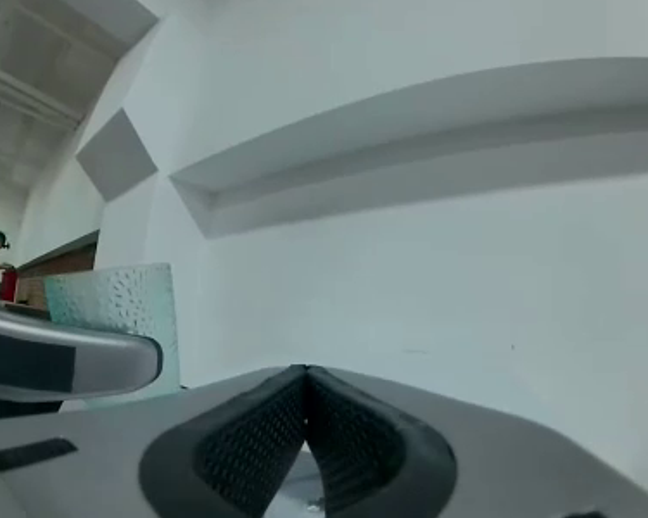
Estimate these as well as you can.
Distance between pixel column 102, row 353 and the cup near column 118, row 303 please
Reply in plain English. My estimate is 2.5 centimeters.
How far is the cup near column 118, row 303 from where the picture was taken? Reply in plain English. Roughly 10.3 centimeters.
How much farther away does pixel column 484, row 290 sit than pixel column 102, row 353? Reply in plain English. Just about 32.6 centimeters.
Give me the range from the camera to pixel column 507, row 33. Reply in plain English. It's about 29.9 centimeters away.
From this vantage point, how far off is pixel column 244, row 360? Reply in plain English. It's 60.6 centimeters away.
